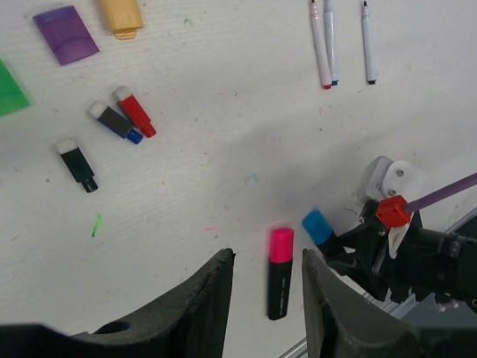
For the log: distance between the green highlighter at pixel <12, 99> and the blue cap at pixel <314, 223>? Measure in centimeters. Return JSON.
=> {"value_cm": 28}
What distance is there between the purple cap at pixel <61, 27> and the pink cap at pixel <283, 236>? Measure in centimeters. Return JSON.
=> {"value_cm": 25}
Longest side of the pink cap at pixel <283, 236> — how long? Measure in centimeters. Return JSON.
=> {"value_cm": 4}
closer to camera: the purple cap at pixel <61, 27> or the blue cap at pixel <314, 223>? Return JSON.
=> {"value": "purple cap"}
